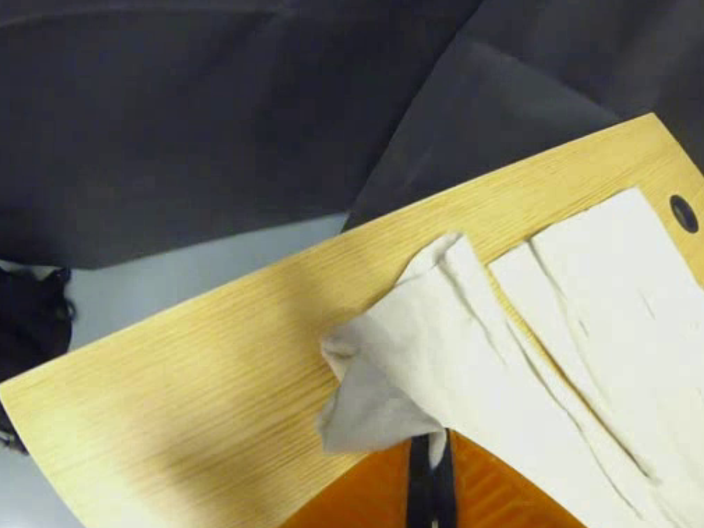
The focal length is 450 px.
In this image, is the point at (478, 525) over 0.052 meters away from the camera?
Yes.
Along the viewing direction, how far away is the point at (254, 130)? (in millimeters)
591 millimeters.
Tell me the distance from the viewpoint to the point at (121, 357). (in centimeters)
20.9 centimeters.
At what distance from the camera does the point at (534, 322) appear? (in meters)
0.283 meters.
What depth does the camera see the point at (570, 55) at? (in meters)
0.477 meters.
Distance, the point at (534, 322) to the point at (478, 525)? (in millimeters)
221 millimeters.
